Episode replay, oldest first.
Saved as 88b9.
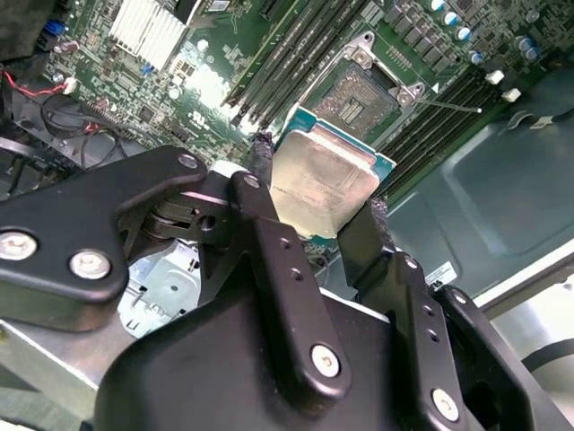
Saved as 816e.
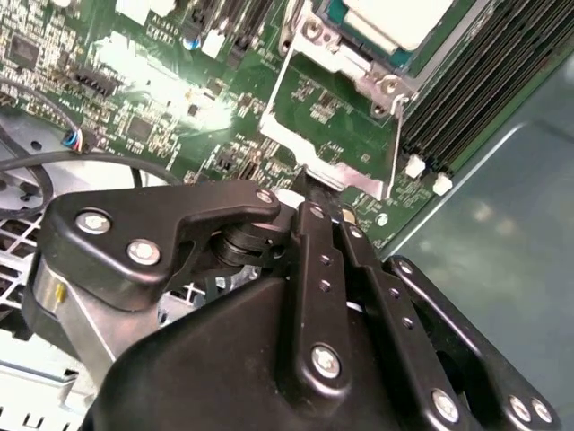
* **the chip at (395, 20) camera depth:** 15.4 centimeters
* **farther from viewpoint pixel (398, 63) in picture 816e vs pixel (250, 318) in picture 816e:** Pixel (398, 63) in picture 816e
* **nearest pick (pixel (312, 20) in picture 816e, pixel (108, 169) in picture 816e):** Pixel (312, 20) in picture 816e
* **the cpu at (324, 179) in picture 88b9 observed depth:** 14.3 centimeters
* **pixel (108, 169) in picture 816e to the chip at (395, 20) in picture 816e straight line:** 17.4 centimeters
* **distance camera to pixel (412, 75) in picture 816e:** 17.3 centimeters
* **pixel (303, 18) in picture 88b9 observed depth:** 25.3 centimeters
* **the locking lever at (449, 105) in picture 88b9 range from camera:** 27.7 centimeters
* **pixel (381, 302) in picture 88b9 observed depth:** 10.9 centimeters
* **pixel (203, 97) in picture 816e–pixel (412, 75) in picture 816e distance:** 10.4 centimeters
